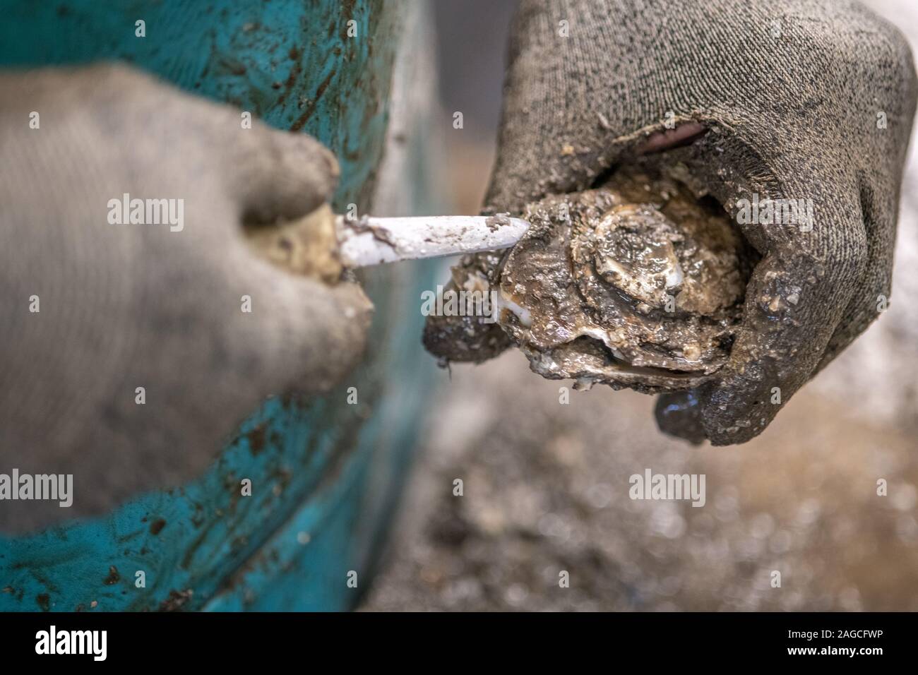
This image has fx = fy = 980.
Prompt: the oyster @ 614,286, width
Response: 0.054 m

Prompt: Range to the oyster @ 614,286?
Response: 0.251 m

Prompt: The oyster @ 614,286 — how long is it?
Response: 0.087 m

